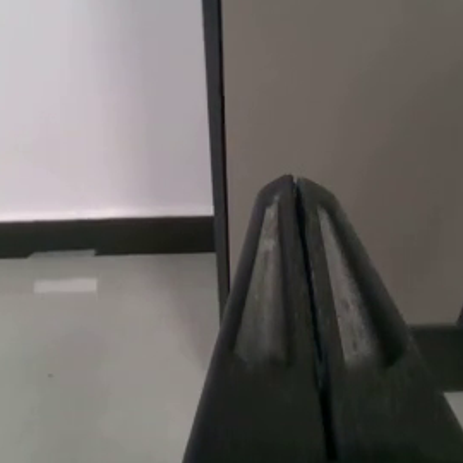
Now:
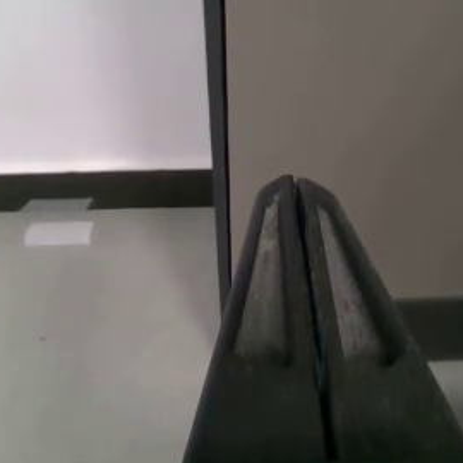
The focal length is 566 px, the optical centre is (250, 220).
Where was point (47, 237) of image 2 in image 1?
[55, 284]
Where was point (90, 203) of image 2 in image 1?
[96, 251]
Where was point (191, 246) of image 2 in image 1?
[192, 292]
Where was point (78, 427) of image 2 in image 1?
[81, 462]
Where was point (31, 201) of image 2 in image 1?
[40, 249]
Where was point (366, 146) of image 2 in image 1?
[347, 175]
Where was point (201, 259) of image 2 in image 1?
[201, 302]
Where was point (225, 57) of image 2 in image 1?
[221, 95]
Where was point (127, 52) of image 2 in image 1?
[134, 107]
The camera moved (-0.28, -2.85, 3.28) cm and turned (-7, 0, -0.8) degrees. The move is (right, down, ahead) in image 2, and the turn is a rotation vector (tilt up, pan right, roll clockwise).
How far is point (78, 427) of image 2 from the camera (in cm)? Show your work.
In image 1: (81, 462)
Lens distortion: small
Without the rotation = (81, 462) rotated by (7, 0, 0.8) degrees = (85, 382)
Parallax in y = 382 - 427 = -45 px
Pixels from centre = 382 - 220 = 162 px
Depth = (focal length * move down - pixels from centre * move ahead) / parallax = (566 * (-2.85) - 162 * 3.28) / (-45) = (-1613.1 - 531.36) / (-45) = -2144.46 / (-45) = 47.7 cm
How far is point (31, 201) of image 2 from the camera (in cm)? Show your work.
In image 1: (40, 249)
Lens distortion: small
Without the rotation = (40, 249) rotated by (7, 0, 0.8) degrees = (40, 177)
Parallax in y = 177 - 201 = -24 px
Pixels from centre = 177 - 220 = -43 px
Depth = (focal length * move down - pixels from centre * move ahead) / parallax = (566 * (-2.85) - (-43) * 3.28) / (-24) = (-1613.1 - (-141.04)) / (-24) = -1472.06 / (-24) = 61.3 cm
